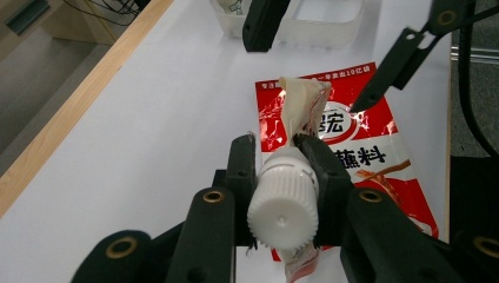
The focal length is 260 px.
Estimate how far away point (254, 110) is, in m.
0.347
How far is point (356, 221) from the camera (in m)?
0.066
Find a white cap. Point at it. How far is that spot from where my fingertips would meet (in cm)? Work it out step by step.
Where the fingertips would meet: at (271, 158), depth ≈ 11.4 cm
White cap: at (283, 218), depth ≈ 7.3 cm
Forward = object depth - fingertip depth = 7.3 - 11.4 = -4.1 cm
Right of the fingertips ≈ 0.0 cm
Down from the fingertips ≈ 1.5 cm
Distance = √(forward² + right² + down²) = √((-4.1)² + 0.0² + 1.5²) = 4.4 cm
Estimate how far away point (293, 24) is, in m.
0.365
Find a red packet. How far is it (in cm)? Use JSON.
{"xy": [360, 136], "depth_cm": 29.6}
